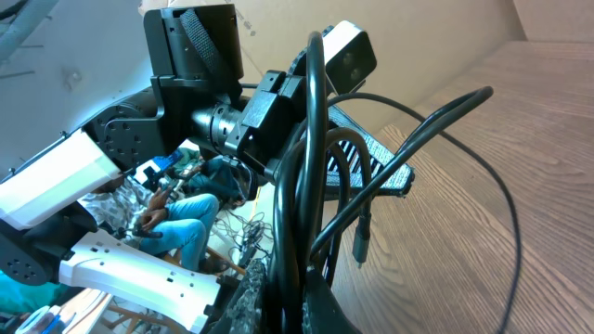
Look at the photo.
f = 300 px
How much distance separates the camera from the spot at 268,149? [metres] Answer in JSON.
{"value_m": 0.203}
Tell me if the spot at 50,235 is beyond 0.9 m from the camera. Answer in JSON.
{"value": false}
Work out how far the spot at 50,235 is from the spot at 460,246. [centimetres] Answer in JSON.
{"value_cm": 55.2}
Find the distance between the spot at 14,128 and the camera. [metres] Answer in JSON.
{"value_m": 3.521}
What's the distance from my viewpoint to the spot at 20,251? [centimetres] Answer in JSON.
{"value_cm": 35.0}
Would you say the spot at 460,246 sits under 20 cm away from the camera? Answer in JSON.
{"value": false}
